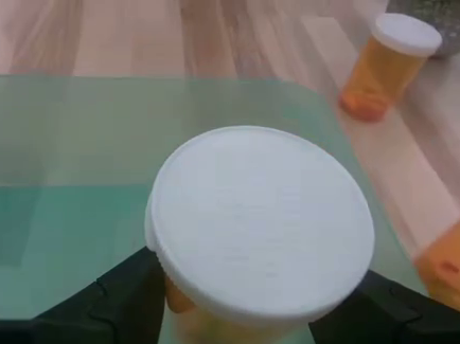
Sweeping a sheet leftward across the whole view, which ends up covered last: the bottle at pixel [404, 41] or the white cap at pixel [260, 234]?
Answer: the white cap
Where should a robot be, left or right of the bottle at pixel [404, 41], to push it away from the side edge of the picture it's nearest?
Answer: right
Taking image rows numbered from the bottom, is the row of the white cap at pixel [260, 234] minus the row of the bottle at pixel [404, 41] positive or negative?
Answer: negative
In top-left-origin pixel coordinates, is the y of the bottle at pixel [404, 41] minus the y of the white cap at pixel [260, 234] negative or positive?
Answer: negative
